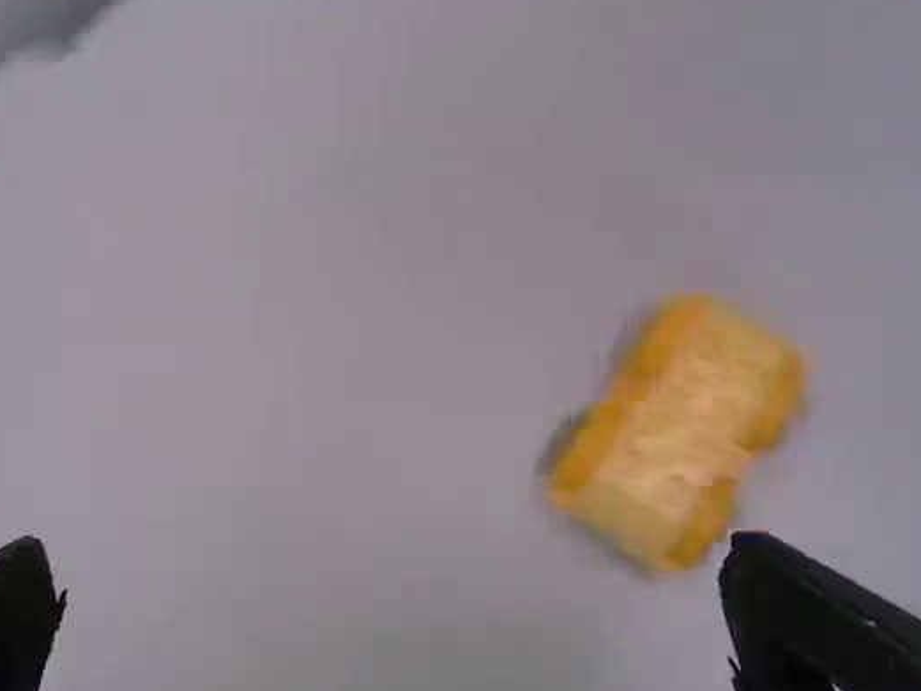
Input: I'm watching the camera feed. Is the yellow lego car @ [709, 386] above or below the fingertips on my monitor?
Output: Above
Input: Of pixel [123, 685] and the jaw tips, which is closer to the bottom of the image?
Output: Pixel [123, 685]
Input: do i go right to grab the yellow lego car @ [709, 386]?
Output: Yes
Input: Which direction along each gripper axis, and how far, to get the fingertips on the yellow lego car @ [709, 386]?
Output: 0.108 m to the right, 0.049 m down, 0.129 m forward
